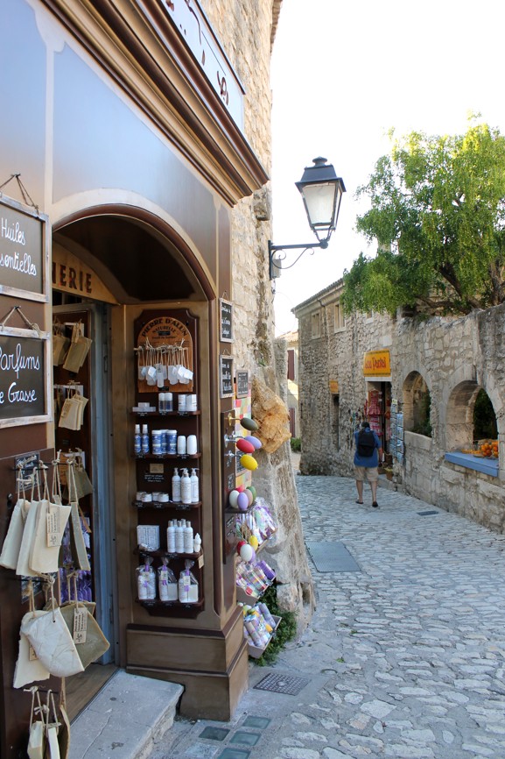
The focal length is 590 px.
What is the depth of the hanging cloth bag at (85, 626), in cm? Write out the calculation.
Edge pixels: (67, 575), (100, 658)
Physical size: about 31.5 cm
Size in pixels = sqrt((100 - 67)^2 + (658 - 575)^2) = 89 px
Depth = focal length * physical size / size in pixels = 590 * 31.5 / 89 = 208.8 cm
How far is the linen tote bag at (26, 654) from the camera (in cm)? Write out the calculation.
Edge pixels: (30, 580), (16, 689)
Physical size: about 32.8 cm
Size in pixels = sqrt((30 - 16)^2 + (689 - 580)^2) = 110 px
Depth = focal length * physical size / size in pixels = 590 * 32.8 / 110 = 175.9 cm
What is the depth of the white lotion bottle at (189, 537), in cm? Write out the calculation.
Edge pixels: (188, 521), (188, 553)
Physical size: about 19.3 cm
Size in pixels = 553 - 521 = 32 px
Depth = focal length * physical size / size in pixels = 590 * 19.3 / 32 = 355.8 cm
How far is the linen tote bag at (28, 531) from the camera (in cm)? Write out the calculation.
Edge pixels: (35, 469), (31, 577)
Physical size: about 31.9 cm
Size in pixels = sqrt((35 - 31)^2 + (577 - 469)^2) = 108 px
Depth = focal length * physical size / size in pixels = 590 * 31.9 / 108 = 174.3 cm
